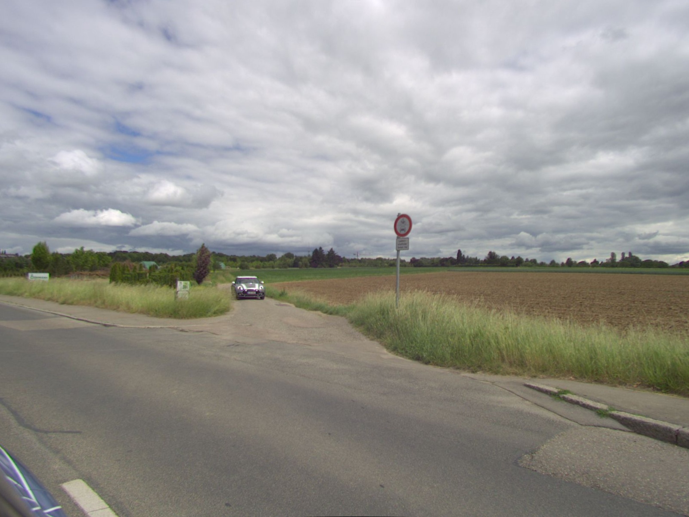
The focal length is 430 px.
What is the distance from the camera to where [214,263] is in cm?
4812

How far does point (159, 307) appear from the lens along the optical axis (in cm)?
1504

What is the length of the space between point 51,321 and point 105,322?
2265 millimetres

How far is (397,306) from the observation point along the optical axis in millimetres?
10576

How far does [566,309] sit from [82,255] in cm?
7505

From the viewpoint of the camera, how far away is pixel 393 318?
10.1 m

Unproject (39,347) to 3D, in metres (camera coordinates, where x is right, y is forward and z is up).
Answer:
(-6.04, 8.73, -1.72)

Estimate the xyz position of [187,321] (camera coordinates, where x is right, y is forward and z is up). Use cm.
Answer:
(-507, 1411, -197)

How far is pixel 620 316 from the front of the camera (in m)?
18.5

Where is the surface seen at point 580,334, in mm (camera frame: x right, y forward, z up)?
(3843, 6857, -1200)

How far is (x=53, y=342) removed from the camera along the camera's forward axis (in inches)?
377

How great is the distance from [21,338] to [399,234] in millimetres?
9121

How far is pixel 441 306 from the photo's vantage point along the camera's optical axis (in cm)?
969

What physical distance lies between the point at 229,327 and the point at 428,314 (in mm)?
6179

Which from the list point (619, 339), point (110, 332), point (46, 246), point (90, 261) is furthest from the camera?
point (90, 261)

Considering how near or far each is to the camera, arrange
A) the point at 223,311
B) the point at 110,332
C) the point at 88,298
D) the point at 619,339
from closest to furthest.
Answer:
the point at 619,339 < the point at 110,332 < the point at 223,311 < the point at 88,298

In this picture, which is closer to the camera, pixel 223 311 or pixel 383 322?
pixel 383 322

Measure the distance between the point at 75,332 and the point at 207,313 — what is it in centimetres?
492

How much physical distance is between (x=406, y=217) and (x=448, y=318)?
9.42 ft

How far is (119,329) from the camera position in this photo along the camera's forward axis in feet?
39.4

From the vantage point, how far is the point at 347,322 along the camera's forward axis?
13.1 m

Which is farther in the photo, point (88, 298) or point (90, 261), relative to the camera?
point (90, 261)

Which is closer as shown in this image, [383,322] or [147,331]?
[383,322]
